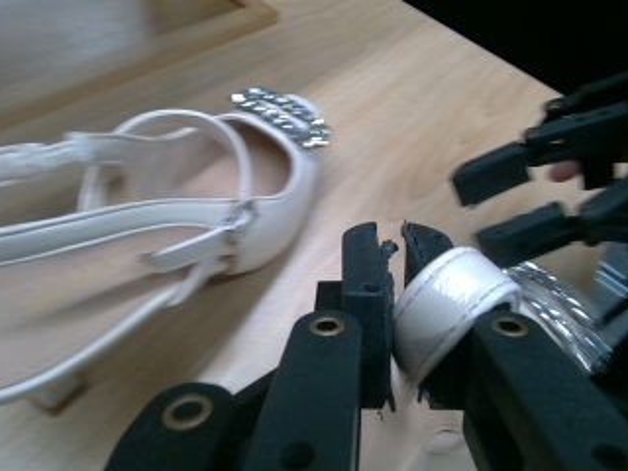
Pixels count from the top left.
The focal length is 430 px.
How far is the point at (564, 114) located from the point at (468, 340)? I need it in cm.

19.1 cm

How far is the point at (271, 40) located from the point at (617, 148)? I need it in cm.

28.1 cm

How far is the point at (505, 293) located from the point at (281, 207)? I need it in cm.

13.7 cm

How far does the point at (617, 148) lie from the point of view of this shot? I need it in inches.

7.9 in

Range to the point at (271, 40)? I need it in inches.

14.5 in

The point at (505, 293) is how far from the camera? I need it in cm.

7.7 cm

